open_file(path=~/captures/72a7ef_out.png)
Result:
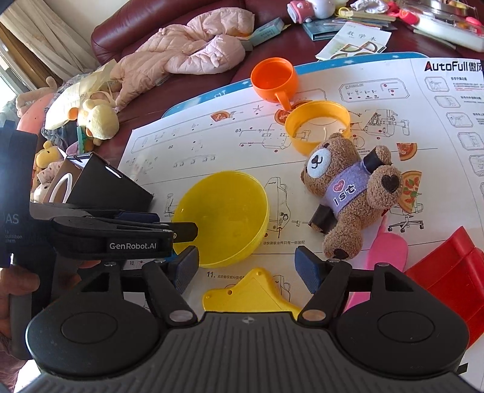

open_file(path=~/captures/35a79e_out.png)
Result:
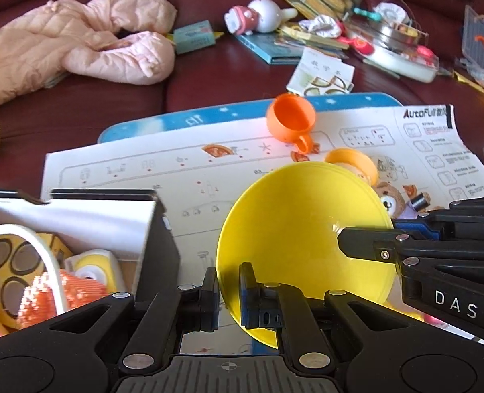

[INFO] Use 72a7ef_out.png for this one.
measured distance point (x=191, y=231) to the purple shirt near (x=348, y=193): 14cm
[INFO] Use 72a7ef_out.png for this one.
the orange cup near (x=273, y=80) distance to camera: 31cm
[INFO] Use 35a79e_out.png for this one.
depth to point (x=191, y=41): 71cm
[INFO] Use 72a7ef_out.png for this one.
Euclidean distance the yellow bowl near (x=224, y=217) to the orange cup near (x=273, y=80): 23cm
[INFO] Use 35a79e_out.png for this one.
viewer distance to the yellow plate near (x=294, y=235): 16cm
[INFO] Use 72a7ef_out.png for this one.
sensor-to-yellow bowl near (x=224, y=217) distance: 22cm
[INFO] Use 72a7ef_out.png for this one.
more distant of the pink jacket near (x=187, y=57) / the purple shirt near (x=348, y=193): the pink jacket
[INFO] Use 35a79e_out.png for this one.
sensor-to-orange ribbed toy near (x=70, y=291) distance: 17cm
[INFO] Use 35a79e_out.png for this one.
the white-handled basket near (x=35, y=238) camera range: 19cm
